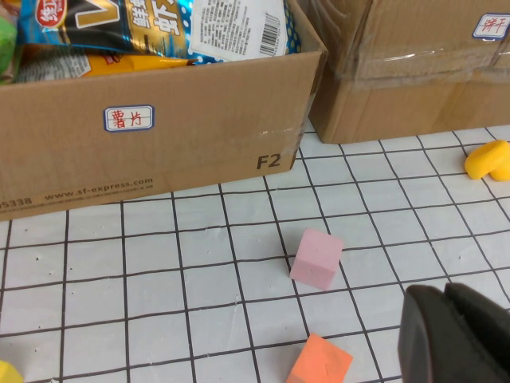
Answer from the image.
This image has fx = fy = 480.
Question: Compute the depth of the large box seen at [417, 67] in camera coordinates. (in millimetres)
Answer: 459 millimetres

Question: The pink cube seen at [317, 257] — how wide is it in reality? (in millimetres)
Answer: 35 millimetres

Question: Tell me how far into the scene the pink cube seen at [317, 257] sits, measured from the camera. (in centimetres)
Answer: 39.7 centimetres

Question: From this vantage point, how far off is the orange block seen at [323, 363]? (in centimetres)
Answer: 34.0 centimetres

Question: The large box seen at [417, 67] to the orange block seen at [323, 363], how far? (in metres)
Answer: 0.288 metres

